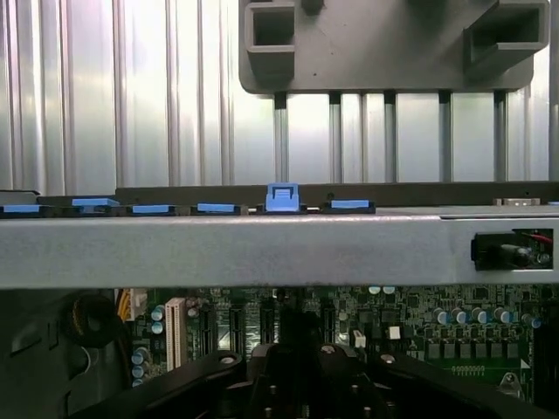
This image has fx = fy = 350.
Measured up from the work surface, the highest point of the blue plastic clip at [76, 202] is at 143 mm.
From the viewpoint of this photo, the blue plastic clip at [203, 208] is 105 mm away.
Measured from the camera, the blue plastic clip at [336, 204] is 104 mm away.
